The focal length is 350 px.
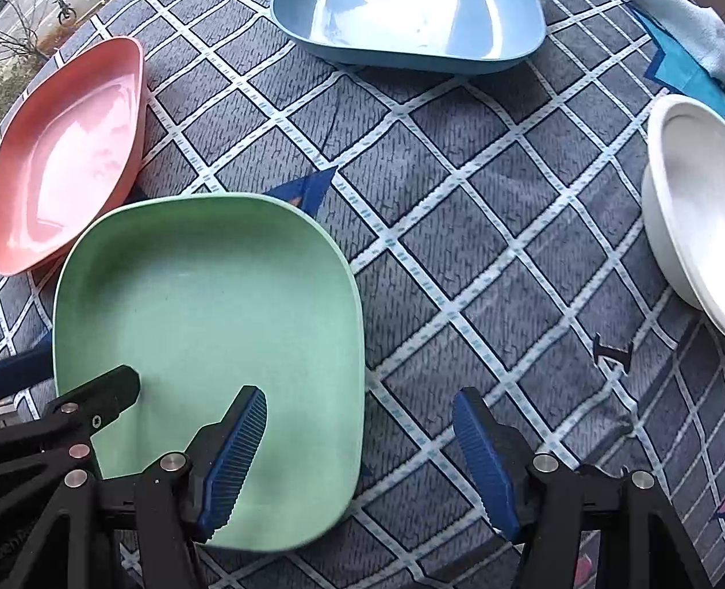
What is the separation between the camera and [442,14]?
14.5 centimetres

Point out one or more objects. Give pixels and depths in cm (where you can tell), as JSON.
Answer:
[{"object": "pink plate", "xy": [65, 155]}, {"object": "green plate", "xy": [204, 308], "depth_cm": 13.1}, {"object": "large white bowl", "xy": [717, 218]}, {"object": "blue plate", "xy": [411, 6], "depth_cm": 14.7}, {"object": "crumpled cloth", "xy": [692, 32]}]

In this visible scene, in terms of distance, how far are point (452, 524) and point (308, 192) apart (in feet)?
0.497

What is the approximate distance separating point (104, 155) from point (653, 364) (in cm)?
29.4

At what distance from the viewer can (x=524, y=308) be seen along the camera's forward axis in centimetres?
13.3

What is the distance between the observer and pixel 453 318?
134mm

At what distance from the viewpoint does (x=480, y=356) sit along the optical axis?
13.1 centimetres

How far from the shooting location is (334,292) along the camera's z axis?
119mm

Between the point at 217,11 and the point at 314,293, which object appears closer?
the point at 314,293

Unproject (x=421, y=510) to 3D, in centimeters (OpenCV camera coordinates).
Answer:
(2.5, 8.9, 12.7)

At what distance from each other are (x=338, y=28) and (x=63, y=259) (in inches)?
7.42

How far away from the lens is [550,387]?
13.0cm

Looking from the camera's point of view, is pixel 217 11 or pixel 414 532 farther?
pixel 217 11

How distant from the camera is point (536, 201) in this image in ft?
0.449

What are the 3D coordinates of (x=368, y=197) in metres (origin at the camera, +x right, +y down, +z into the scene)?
(0.002, -0.038, 0.137)

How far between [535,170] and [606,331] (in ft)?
0.258

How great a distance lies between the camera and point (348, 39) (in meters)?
0.146
